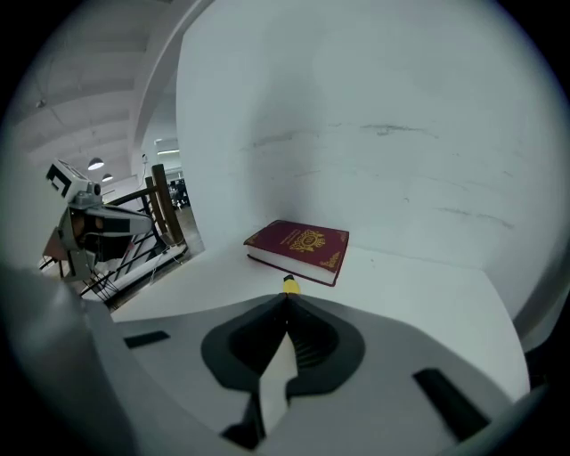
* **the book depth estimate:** 10.9 inches
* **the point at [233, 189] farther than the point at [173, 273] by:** 8.3 inches
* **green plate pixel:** not visible
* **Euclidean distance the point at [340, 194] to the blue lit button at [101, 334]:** not in view
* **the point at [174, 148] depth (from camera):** 125.5 inches
